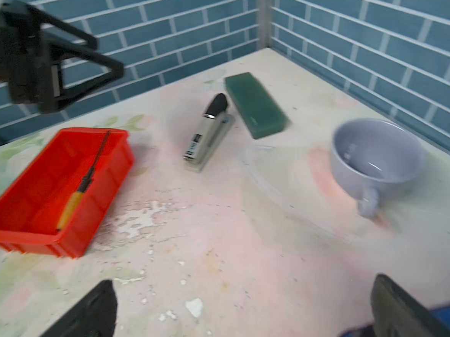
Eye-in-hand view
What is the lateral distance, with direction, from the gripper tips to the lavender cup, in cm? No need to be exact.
right 18
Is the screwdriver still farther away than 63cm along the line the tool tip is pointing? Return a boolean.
False
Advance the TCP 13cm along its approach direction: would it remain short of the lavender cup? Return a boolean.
True
